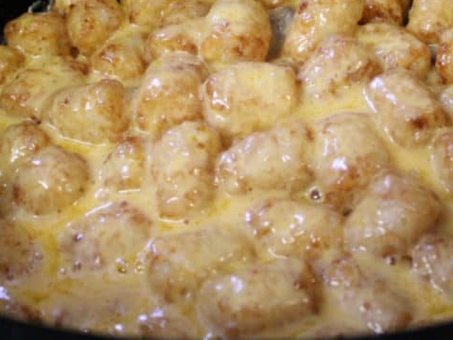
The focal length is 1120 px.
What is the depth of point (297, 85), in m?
0.35
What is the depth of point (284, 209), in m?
0.31
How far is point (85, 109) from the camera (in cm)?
34.3
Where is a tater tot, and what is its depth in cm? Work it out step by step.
Position in the image: (258, 297)
Edges: (198, 313), (316, 283)
Size in the image = √((316 - 198)² + (313 - 283)²) = 122 px
Real size ≈ 3.1 cm
Distance from the camera = focal length · real size / size in the image = 1120 · 3.1 / 122 = 28.5 cm
